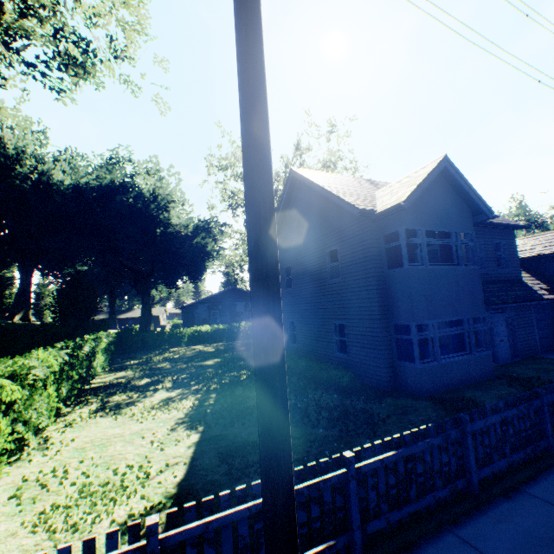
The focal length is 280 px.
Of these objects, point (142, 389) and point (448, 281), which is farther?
point (142, 389)

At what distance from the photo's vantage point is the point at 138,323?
76.9 metres

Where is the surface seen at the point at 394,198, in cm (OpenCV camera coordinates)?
(449, -300, 1059)

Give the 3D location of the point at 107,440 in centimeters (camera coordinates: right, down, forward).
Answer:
(-479, 462, 785)

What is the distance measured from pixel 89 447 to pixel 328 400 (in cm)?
729

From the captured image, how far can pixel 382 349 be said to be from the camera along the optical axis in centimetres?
1055

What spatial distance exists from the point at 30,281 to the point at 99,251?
12291mm

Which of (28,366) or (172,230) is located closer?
(28,366)

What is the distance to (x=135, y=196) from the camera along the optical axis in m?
35.4

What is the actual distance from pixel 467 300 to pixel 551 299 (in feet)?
20.7

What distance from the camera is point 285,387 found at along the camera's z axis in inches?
59.6

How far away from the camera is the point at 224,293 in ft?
124

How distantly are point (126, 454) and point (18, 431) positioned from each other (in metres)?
3.34

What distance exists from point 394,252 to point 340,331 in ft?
15.3

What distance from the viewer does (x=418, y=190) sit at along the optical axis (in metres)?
10.0

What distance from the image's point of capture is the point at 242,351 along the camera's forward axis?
22266 mm

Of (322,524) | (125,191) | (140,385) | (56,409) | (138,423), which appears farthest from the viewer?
(125,191)

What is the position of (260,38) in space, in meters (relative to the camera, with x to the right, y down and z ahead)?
(-0.10, -1.50, 1.74)

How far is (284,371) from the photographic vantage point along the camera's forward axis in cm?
152

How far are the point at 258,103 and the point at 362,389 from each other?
11053 mm

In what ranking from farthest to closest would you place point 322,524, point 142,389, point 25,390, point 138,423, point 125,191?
1. point 125,191
2. point 142,389
3. point 138,423
4. point 25,390
5. point 322,524

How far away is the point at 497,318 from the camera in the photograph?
1366cm

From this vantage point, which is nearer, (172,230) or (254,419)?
(254,419)
